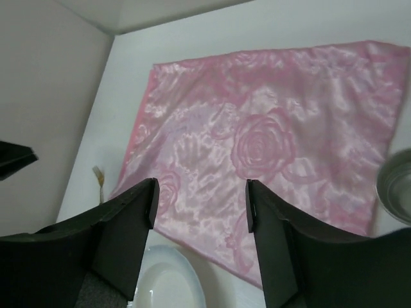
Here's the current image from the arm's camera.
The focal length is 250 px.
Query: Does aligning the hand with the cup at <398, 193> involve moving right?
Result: yes
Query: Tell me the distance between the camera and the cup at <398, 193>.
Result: 300 millimetres
